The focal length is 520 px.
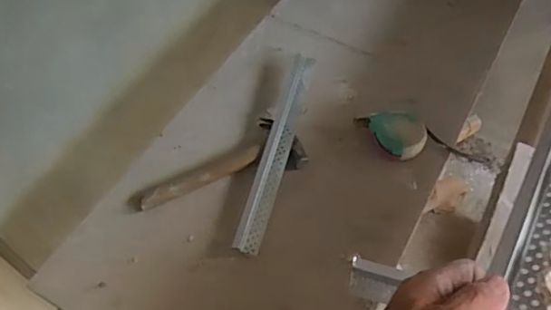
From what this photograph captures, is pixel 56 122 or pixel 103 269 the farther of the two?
pixel 56 122

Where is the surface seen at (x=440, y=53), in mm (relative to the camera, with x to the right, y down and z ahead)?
(303, -185, 950)

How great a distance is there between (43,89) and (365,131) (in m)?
0.509

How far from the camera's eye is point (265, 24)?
1.011 metres

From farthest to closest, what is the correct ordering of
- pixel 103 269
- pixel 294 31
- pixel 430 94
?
pixel 294 31 > pixel 430 94 > pixel 103 269

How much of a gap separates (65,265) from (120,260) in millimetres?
69

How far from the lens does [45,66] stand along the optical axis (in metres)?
0.797

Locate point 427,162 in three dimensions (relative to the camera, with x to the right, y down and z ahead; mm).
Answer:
(235, 12, 805)

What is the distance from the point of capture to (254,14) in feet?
4.699

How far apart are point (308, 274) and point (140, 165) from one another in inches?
11.79

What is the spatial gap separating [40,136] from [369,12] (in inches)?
25.20

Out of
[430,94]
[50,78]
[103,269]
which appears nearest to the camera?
[103,269]

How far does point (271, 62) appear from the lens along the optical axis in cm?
93.8

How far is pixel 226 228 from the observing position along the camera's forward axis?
74.9 cm

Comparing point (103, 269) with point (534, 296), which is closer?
point (534, 296)

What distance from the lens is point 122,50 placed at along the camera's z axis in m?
0.926

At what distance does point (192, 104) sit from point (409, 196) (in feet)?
1.274

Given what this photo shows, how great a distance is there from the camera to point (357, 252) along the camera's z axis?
2.427 feet

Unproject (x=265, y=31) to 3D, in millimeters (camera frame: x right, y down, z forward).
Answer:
(-18, -238, 1001)

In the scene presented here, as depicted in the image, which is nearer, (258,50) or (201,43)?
(258,50)

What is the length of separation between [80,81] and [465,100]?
2.134 ft

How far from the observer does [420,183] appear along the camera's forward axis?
2.590 feet

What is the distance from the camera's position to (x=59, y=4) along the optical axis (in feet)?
2.551
